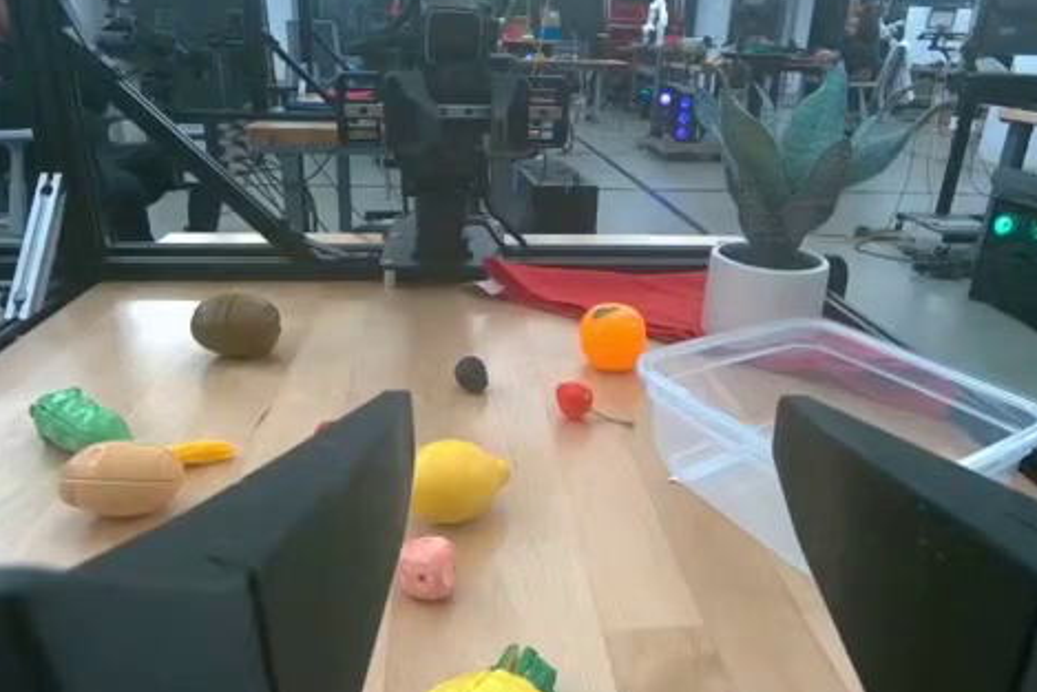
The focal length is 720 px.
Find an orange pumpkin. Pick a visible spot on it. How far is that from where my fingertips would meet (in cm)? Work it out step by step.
Where the fingertips would meet: pixel (594, 443), depth ≈ 10.9 cm
Orange pumpkin: pixel (611, 326), depth ≈ 55.1 cm
Forward = object depth - fingertip depth = 55.1 - 10.9 = 44.2 cm
Right of the fingertips ≈ 5.5 cm
Down from the fingertips ≈ -1.5 cm
Straight-line distance = √(forward² + right² + down²) = √(44.2² + 5.5² + (-1.5)²) = 44.6 cm
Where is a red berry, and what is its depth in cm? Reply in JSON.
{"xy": [573, 392], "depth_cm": 48.8}
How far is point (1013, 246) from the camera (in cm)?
307.5
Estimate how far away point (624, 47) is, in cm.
424.4
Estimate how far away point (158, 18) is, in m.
2.125
